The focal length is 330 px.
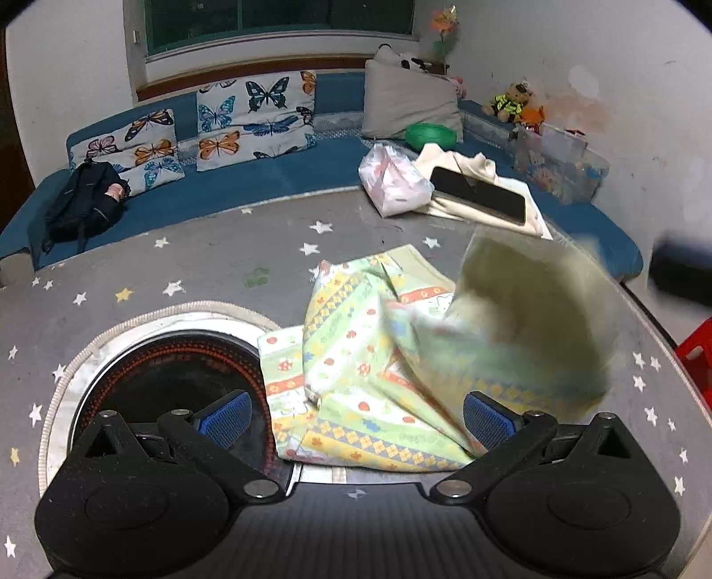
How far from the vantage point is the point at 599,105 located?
3.307 ft

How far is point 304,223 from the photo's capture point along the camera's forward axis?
437mm

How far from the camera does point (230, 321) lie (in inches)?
12.45

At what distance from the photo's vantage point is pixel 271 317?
0.322 metres

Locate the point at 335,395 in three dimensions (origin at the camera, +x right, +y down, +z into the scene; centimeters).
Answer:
(-1.7, 6.1, 24.0)

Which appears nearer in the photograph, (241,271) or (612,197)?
(241,271)

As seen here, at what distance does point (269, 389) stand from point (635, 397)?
0.385m

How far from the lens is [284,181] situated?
4.008ft

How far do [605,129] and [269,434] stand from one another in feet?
5.725

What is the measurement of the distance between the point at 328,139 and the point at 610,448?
71.40 inches

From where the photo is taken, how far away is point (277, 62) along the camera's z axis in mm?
1498

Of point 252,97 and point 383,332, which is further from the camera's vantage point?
point 252,97

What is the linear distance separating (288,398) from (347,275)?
0.125 meters

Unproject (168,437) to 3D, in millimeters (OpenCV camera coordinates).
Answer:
(-55, 36, 79)

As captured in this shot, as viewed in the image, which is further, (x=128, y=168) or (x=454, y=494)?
(x=128, y=168)

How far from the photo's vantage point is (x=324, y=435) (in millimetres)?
214

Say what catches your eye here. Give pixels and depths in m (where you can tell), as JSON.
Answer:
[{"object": "round black hotplate", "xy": [169, 383], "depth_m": 0.264}, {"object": "grey star-print table", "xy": [200, 263], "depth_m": 0.375}, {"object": "black backpack", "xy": [80, 205]}, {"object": "blue sofa", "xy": [249, 183], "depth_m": 1.211}, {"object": "pink-white plastic bag", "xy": [392, 183], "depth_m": 0.436}, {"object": "phone", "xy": [479, 196], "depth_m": 0.474}]

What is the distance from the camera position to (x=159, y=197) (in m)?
1.138
